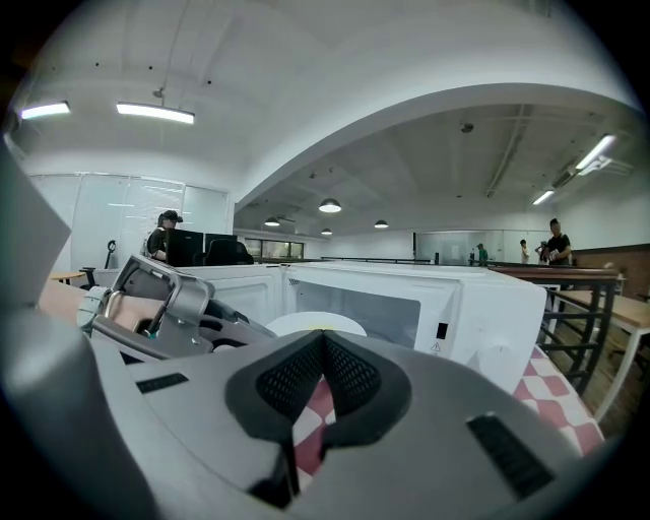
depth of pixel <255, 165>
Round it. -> The depth is 2.48 m.
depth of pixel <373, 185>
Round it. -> The depth is 4.37 m.
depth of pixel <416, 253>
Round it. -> The depth is 5.29 m.
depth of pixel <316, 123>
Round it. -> The depth is 1.37 m.
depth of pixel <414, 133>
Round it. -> The depth is 2.19 m.
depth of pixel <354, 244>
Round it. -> The depth is 6.24 m.
